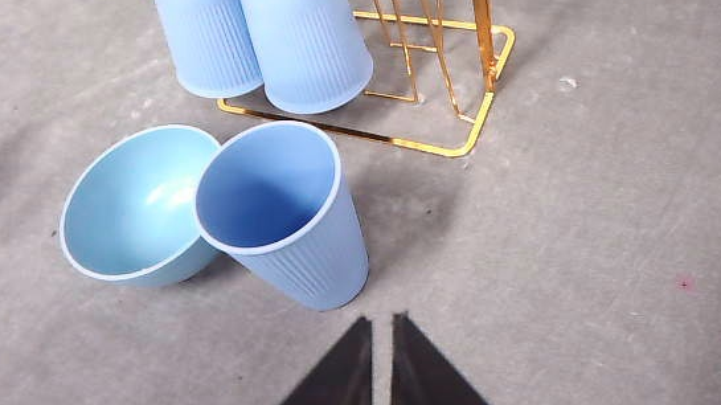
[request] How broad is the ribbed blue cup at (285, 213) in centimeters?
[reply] The ribbed blue cup at (285, 213) has a width of 7.6 cm.
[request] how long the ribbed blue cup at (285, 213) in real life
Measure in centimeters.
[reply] The physical length of the ribbed blue cup at (285, 213) comes to roughly 10.9 cm.
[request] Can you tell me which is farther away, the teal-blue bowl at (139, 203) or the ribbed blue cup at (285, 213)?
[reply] Looking at the teal-blue bowl at (139, 203) and the ribbed blue cup at (285, 213), the one further back is the teal-blue bowl.
